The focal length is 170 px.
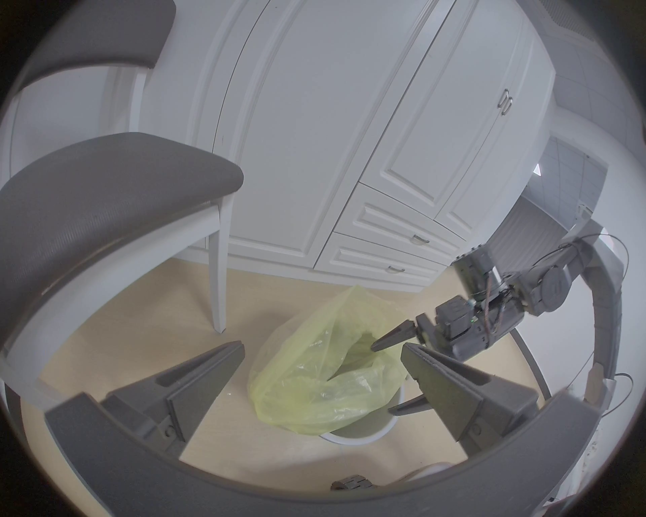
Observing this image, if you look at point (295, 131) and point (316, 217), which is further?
point (316, 217)

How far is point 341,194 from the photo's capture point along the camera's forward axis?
50.0 cm

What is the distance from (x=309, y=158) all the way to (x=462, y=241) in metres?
0.888

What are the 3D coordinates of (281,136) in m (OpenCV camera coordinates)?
(-0.101, -0.298, 0.362)

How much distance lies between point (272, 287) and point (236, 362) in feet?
1.913

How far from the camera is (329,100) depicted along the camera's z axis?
32.4 cm

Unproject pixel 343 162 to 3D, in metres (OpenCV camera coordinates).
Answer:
(0.057, -0.263, 0.438)

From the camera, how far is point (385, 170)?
47.1 cm

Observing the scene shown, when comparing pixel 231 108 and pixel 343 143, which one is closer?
pixel 231 108

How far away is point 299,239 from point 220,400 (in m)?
0.516

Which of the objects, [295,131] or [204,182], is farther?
[295,131]

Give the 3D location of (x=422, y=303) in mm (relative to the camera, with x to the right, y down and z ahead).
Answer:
(619, 277, 981)

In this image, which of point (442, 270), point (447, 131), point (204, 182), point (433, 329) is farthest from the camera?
point (442, 270)

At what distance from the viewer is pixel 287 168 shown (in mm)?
421

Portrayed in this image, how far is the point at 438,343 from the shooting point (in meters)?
0.184

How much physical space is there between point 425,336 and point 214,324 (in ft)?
1.603

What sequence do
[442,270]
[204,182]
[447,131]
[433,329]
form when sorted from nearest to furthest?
[204,182] < [433,329] < [447,131] < [442,270]

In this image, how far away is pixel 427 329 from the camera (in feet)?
0.681

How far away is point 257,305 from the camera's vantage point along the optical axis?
1.828ft

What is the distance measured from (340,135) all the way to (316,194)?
6.85 inches

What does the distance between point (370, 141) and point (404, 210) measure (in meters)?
0.280

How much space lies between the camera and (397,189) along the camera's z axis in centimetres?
52.3

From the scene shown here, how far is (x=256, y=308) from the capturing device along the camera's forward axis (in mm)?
546
